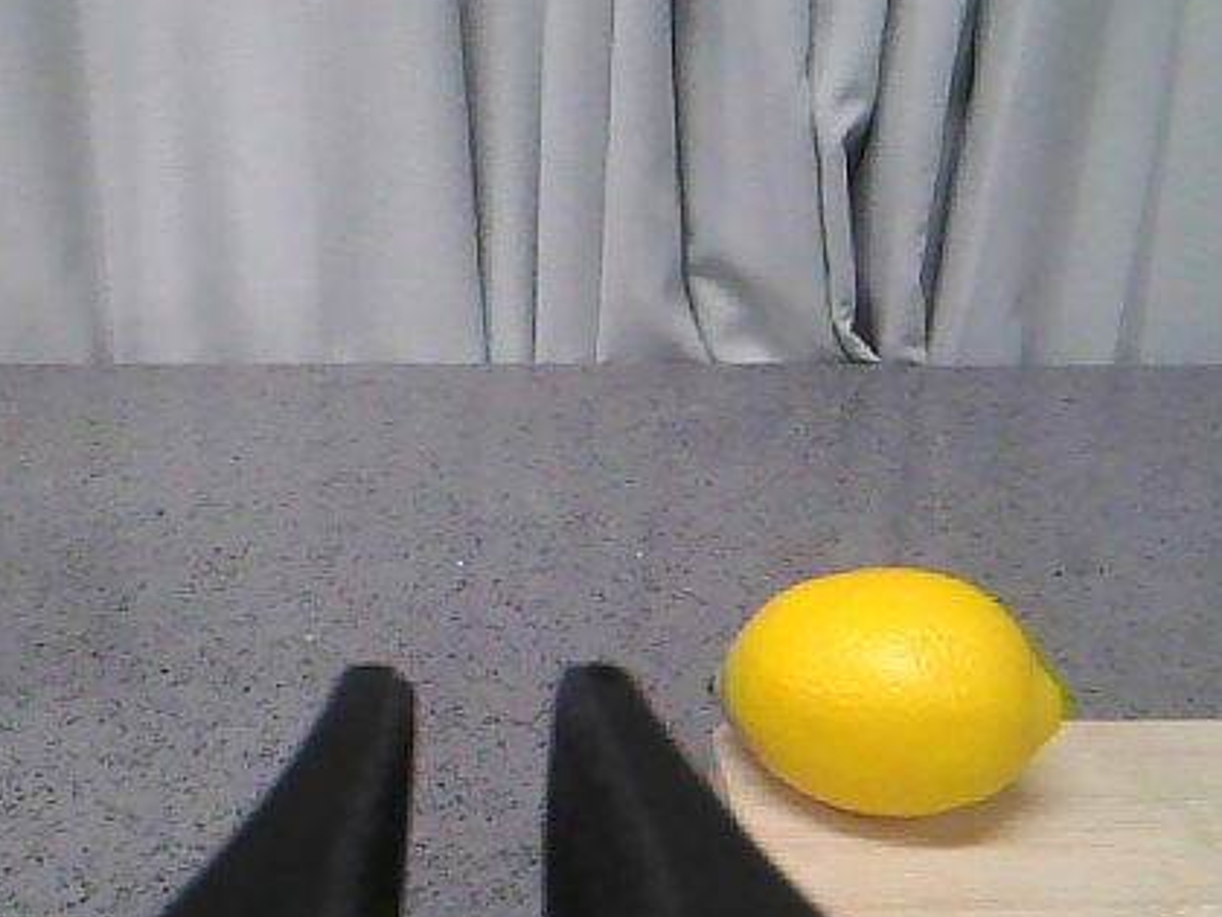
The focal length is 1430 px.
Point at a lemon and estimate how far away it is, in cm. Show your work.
Pixel: (888, 694)
Endpoints: (773, 769), (1008, 613)
Apparent span = √((1008 − 773)² + (769 − 613)²) = 282 px
Real span ≈ 7.7 cm
Distance from the camera = focal length × real span / apparent span = 1430 × 7.7 / 282 = 39.0 cm
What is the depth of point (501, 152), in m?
0.723
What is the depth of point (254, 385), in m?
0.721
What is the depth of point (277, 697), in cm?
48.4
